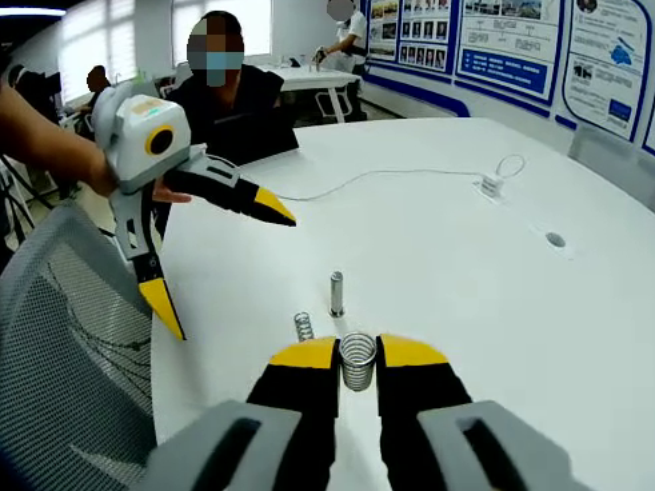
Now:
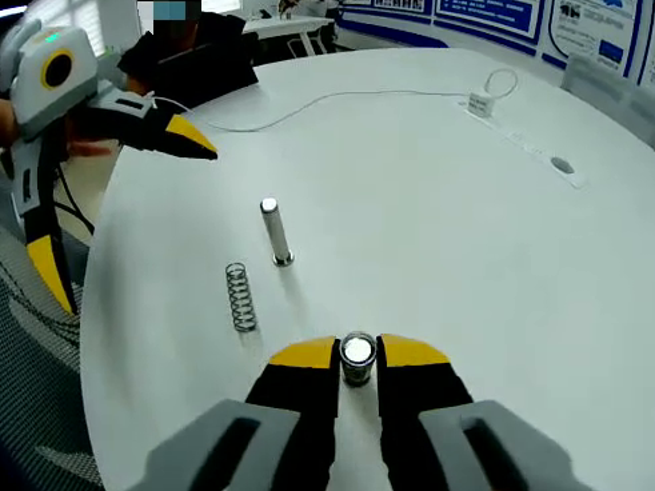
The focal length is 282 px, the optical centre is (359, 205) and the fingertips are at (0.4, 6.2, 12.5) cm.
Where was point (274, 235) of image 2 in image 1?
[335, 295]
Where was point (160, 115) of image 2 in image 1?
[248, 186]
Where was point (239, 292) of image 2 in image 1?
[306, 334]
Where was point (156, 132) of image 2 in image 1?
[245, 200]
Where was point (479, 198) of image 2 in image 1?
[484, 272]
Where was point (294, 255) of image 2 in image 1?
[345, 309]
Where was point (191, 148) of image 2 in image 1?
[274, 216]
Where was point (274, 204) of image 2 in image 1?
[340, 275]
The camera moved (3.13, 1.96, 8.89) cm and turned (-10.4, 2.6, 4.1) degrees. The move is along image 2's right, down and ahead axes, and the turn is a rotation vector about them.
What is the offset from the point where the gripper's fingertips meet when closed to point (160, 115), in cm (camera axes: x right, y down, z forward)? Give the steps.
Match in image 1: (248, 186)
Lens distortion: too large to triangulate
Depth by eye ≈ 16.8 cm
Right of the camera ≈ -15.2 cm
Down from the camera ≈ -6.9 cm
From the fingertips = (right, down, depth) − fingertips = (-15.2, -6.9, 16.8) − (0.4, 6.2, 12.5) = (-15.6, -13.1, 4.3) cm
Between the fingers? no
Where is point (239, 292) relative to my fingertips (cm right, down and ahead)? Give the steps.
Match in image 1: (306, 334)
Lens distortion: too large to triangulate
Depth by eye ≈ 17.6 cm
Right of the camera ≈ -8.3 cm
Down from the camera ≈ 6.1 cm
From the fingertips = (right, down, depth) − fingertips = (-8.3, 6.1, 17.6) − (0.4, 6.2, 12.5) = (-8.7, -0.1, 5.1) cm
Between the fingers? no
